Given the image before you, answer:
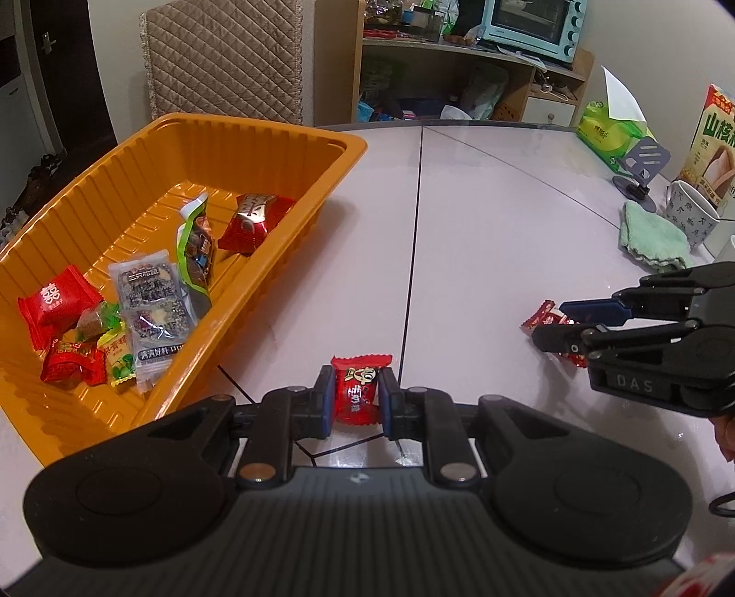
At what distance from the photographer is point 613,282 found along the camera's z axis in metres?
0.255

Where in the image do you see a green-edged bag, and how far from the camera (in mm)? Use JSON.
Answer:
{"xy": [195, 247], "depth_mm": 204}

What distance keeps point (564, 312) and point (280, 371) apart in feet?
0.612

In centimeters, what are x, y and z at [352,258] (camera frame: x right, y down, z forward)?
(-0.4, -2.3, 24.9)

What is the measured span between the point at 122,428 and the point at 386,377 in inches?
6.04

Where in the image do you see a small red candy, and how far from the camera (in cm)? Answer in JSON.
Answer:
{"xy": [357, 390], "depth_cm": 14.2}

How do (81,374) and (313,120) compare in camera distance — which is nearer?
(81,374)

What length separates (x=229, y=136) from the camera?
0.846ft

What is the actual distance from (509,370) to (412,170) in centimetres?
22.8

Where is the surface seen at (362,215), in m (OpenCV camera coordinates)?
(0.003, -0.063, 0.283)

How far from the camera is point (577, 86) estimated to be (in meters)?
0.907

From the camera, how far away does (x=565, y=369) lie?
198 mm

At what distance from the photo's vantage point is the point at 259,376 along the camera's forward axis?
7.32 inches

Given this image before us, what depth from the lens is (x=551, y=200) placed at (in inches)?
13.02

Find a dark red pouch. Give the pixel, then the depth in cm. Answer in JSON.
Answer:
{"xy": [254, 220], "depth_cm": 22.1}

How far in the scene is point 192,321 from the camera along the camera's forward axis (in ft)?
0.586

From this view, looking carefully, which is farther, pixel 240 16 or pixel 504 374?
pixel 240 16

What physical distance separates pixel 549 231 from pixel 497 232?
2.49 inches

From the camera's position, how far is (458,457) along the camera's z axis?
0.065 meters

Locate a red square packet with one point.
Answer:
(55, 302)

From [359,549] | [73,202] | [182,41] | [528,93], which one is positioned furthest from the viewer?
[528,93]

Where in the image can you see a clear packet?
[151,302]
